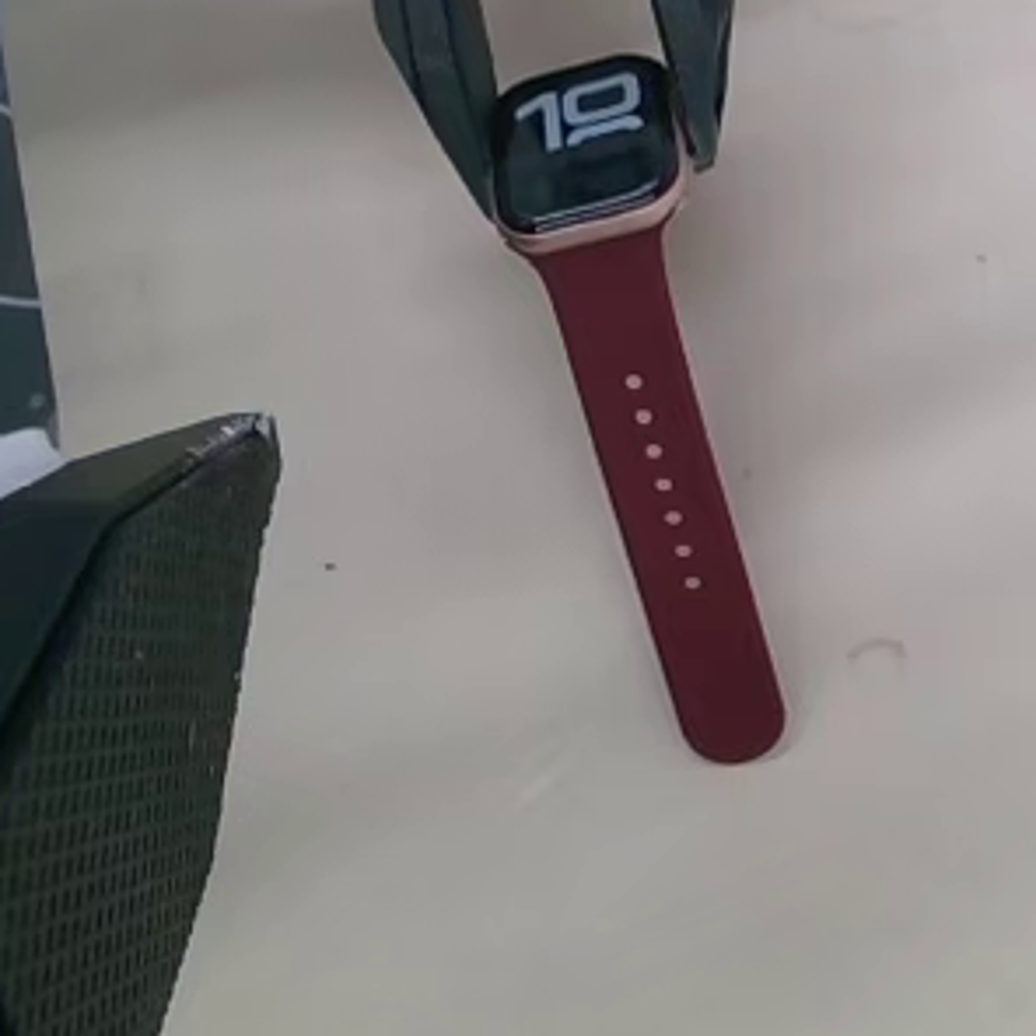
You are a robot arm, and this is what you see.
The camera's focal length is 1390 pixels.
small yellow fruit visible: No
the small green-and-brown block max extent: Not found
